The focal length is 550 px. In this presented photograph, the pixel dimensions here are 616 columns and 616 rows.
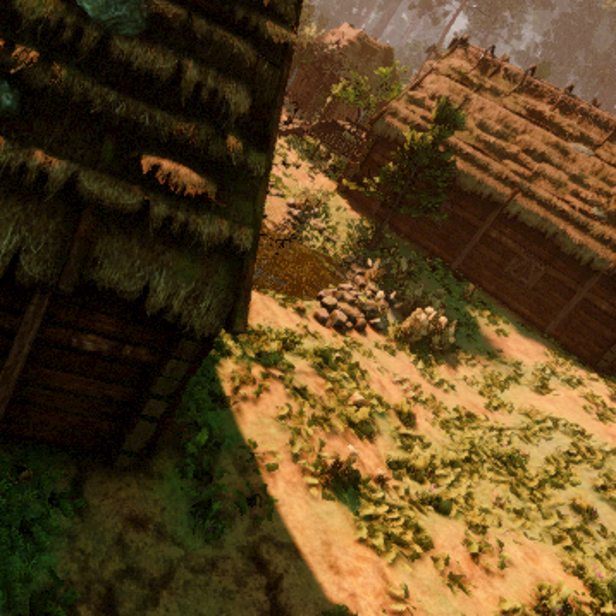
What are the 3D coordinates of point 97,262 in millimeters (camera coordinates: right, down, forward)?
(-2386, -521, 5935)

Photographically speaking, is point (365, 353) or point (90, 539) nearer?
point (90, 539)

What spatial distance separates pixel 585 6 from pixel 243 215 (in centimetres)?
8346

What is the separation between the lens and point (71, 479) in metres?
7.74

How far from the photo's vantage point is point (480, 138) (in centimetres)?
2251

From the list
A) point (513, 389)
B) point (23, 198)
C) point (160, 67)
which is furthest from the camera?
point (513, 389)

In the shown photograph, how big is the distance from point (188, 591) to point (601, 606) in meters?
6.71

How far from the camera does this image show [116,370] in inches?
295

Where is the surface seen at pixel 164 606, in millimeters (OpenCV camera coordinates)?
(-1825, 3620, 7181)

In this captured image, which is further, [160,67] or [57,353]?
[57,353]

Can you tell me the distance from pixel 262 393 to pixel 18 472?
4881 mm

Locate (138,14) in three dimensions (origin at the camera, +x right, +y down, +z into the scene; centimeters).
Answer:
(-214, -371, 632)

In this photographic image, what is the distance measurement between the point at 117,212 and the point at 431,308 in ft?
44.7

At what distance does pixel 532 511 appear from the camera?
12053 mm

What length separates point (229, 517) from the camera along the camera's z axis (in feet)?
28.6

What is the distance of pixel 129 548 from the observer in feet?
24.7

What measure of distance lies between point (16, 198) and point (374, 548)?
739 cm

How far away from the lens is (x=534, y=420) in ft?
51.3

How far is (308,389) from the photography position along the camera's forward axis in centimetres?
1216

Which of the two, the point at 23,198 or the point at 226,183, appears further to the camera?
the point at 226,183

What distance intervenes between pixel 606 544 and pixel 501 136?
15.9m

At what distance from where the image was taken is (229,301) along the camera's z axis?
6.84m

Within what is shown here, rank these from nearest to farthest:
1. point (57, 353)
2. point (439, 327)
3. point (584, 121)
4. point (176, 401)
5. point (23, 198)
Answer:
point (23, 198), point (57, 353), point (176, 401), point (439, 327), point (584, 121)
